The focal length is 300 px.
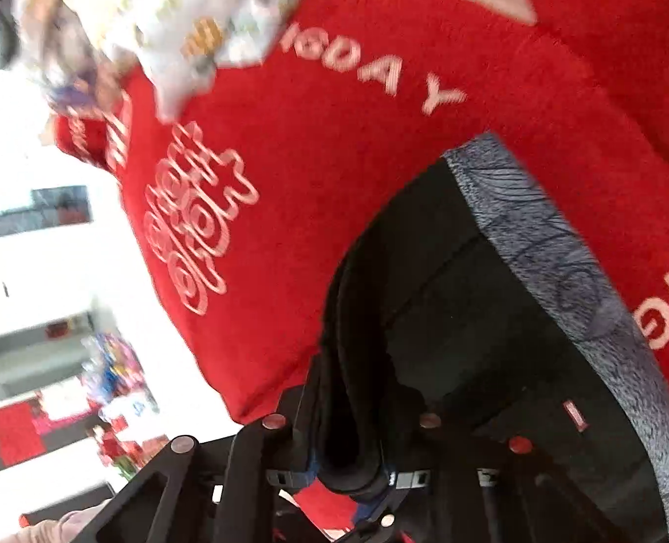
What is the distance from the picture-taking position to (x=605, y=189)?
113 millimetres

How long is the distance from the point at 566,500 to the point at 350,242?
18.4 cm

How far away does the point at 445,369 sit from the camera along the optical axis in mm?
160

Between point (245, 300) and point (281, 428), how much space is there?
0.19 m

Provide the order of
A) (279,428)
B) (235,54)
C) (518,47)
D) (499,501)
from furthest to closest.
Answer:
(235,54) > (518,47) > (279,428) > (499,501)

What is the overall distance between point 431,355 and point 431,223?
0.07 meters

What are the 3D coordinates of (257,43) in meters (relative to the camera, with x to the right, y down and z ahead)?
(-0.073, -0.206, 0.211)

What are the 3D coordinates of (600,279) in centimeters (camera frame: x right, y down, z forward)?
(14.4, 0.3, 11.8)

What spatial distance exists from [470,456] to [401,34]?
0.24m

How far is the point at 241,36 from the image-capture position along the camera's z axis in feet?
0.68

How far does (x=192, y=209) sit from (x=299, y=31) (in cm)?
19.8

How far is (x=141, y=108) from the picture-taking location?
0.35m

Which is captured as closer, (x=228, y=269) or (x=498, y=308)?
(x=498, y=308)

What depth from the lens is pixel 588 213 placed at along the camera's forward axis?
123 mm

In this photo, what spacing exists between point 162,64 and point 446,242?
1.033 feet

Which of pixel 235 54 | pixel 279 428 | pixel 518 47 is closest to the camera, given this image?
pixel 279 428

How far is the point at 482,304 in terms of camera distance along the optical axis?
14.9 cm

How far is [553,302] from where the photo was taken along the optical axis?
13.2 cm

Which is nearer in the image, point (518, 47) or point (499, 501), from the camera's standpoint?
point (499, 501)

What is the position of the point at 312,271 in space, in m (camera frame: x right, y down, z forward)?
(-0.016, 0.000, 0.218)

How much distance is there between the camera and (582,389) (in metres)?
0.12

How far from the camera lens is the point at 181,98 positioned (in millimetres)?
264

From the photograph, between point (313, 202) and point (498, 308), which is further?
point (313, 202)
